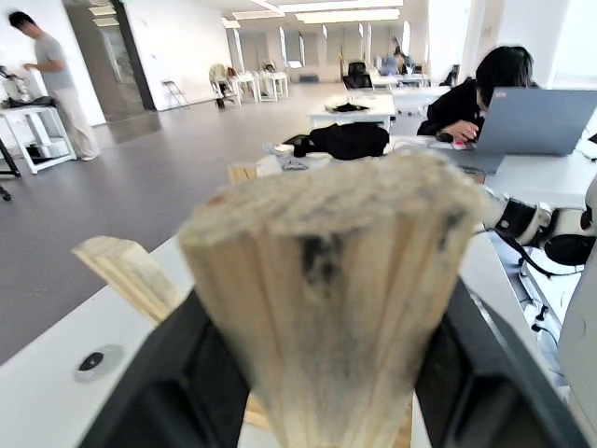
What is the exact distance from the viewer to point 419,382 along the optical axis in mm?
71

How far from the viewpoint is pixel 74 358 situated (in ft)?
1.291

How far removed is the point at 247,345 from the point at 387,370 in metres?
0.033

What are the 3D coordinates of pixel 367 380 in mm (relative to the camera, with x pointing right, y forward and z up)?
(13, 67, -33)

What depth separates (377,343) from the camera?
60 mm

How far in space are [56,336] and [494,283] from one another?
705 millimetres

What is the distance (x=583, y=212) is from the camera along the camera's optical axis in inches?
14.71

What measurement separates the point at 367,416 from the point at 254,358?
0.037m

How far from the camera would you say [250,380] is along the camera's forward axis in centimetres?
7.1

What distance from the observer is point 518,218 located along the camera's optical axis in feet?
1.404

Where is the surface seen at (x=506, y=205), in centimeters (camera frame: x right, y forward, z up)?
(29.5, 43.2, 5.0)

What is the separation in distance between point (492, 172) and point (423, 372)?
990 mm

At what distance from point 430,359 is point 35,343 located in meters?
0.561

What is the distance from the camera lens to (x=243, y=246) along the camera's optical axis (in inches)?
2.00

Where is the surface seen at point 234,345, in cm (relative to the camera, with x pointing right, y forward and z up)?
(-1.8, 6.3, -2.4)

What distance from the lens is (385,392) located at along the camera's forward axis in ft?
0.231

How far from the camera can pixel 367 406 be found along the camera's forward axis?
7.4 centimetres

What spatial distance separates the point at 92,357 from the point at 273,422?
44.3 centimetres
